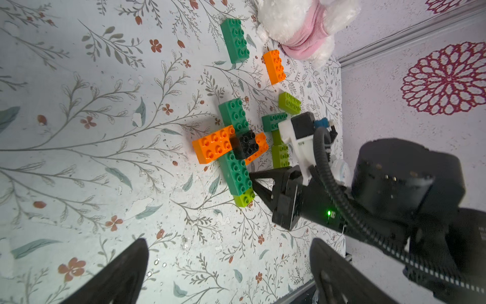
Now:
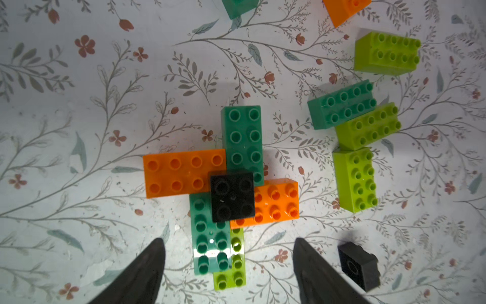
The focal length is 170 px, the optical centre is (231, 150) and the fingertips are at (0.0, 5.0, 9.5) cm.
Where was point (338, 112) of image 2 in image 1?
[275, 124]
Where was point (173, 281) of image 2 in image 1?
[191, 217]
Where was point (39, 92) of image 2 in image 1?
[119, 62]
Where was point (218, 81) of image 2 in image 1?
[224, 93]
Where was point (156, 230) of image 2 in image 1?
[184, 178]
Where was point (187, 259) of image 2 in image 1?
[201, 201]
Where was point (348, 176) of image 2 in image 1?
[279, 157]
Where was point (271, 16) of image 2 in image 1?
[248, 69]
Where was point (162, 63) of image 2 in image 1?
[198, 73]
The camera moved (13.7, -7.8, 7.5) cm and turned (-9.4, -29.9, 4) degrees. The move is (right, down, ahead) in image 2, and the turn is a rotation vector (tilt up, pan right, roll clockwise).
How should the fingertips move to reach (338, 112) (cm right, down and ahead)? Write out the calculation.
In image 1: (275, 124)
Lens distortion: small
Without the rotation = (275, 124) rotated by (9.4, 29.9, -4) degrees = (400, 70)
Disparity in x = 400 - 338 = 62 px
Pixels from centre = 400 - 231 = 169 px
Depth = (focal length * move right - pixels from centre * move ahead) / disparity = (170 * 13.7 - 169 * 7.5) / 62 = (2329 - 1267.5) / 62 = 1061.5 / 62 = 17.1 cm
Right of the camera ≈ 10.8 cm
Down from the camera ≈ -3.6 cm
Offset = (right, down, depth) - fingertips = (10.8, -3.6, 17.1) - (0.0, 5.0, 9.5) = (10.8, -8.6, 7.6) cm
If I closed now, would that point be between the fingertips? no
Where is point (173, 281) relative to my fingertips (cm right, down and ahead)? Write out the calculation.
In image 1: (191, 217)
Lens distortion: small
Without the rotation = (191, 217) rotated by (9.4, 29.9, -4) degrees = (286, 186)
Disparity in x = 286 - 173 = 113 px
Pixels from centre = 286 - 231 = 55 px
Depth = (focal length * move right - pixels from centre * move ahead) / disparity = (170 * 13.7 - 55 * 7.5) / 113 = (2329 - 412.5) / 113 = 1916.5 / 113 = 17.0 cm
Right of the camera ≈ -5.8 cm
Down from the camera ≈ 12.2 cm
Offset = (right, down, depth) - fingertips = (-5.8, 12.2, 17.0) - (0.0, 5.0, 9.5) = (-5.8, 7.2, 7.5) cm
If I closed now, would that point be between the fingertips? no
